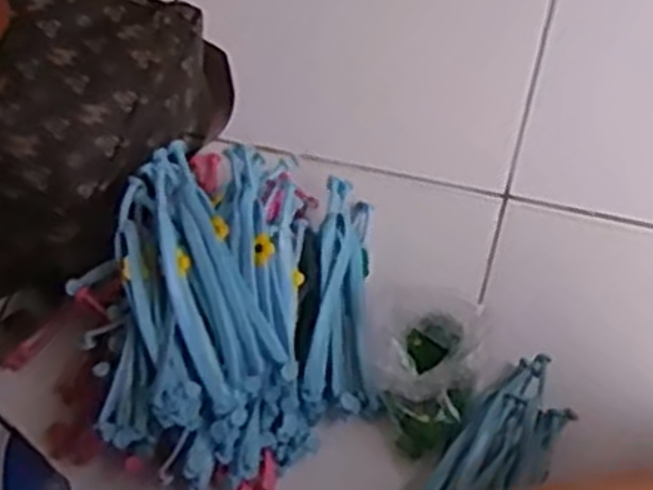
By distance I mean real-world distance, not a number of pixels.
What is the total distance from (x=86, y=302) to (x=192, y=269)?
0.382ft

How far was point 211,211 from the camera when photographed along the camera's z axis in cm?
73.5

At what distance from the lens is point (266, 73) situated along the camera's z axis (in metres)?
0.942

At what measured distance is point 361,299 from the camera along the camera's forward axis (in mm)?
788

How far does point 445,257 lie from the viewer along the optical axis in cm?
84.1

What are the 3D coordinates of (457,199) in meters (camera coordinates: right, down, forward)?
(0.120, -0.042, 0.876)

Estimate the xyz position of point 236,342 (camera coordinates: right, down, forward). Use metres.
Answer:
(-0.064, 0.069, 0.718)

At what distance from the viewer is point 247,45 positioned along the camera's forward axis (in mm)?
955

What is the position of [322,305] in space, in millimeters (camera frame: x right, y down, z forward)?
(-2, 46, 772)

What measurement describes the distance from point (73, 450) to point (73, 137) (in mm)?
241

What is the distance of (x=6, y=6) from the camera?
80.9 centimetres

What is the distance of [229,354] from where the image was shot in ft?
2.352

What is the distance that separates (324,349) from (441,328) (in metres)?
0.094

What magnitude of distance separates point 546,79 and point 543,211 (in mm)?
156

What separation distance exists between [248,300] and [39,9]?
30.7 cm

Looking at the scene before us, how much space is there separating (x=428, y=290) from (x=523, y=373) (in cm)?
10.9

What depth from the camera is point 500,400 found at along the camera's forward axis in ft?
2.438

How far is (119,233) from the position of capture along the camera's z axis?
744 mm
